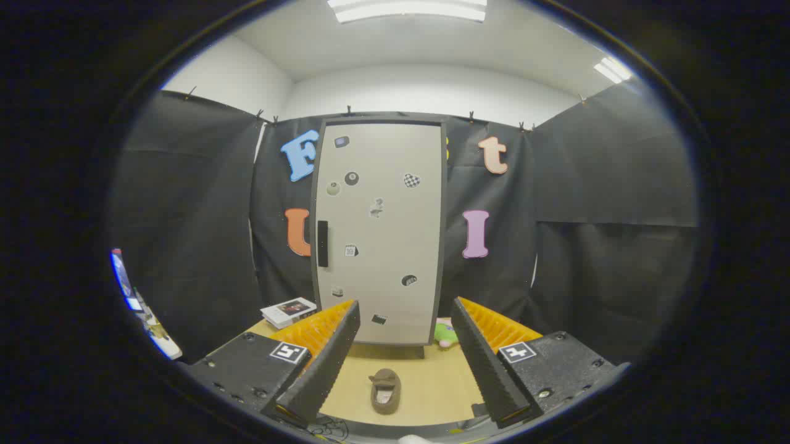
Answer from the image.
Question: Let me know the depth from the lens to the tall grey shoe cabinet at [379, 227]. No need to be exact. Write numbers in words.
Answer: Fifty-eight centimetres.

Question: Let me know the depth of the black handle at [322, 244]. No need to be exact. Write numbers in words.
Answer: Fifty-seven centimetres.

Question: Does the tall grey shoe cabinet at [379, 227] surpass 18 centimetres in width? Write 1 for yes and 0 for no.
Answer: 1

